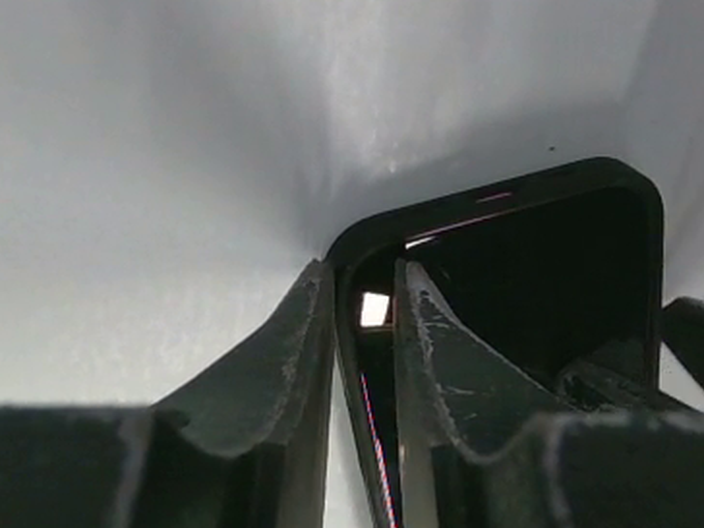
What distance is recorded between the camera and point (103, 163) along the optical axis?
0.453 ft

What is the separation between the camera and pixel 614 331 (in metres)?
0.179

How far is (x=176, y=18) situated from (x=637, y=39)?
0.093 m

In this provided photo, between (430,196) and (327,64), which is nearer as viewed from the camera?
(327,64)

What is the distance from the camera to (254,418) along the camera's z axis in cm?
7.9

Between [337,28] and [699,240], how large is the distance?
108 mm

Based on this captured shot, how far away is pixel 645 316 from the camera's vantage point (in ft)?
0.586

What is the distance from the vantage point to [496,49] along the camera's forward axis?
0.475 ft

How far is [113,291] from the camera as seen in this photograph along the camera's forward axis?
0.152 m

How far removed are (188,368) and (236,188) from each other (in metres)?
0.043

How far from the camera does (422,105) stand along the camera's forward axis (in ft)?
0.484

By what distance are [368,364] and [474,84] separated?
0.210 ft

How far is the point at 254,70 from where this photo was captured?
0.136 m

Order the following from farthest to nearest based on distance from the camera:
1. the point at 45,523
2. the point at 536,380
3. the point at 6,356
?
the point at 536,380, the point at 6,356, the point at 45,523

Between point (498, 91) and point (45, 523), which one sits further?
point (498, 91)

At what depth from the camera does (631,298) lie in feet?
0.573

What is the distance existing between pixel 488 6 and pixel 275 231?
61mm

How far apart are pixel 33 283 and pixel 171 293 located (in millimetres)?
26

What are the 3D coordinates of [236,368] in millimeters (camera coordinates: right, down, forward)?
(-14, 13, 95)

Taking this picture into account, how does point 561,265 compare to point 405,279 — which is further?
point 561,265

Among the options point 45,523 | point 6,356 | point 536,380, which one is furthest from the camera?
point 536,380

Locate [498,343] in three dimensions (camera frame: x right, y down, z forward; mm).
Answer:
(33, 18, 172)

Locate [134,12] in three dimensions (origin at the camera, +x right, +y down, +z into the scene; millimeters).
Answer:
(-37, -43, 125)
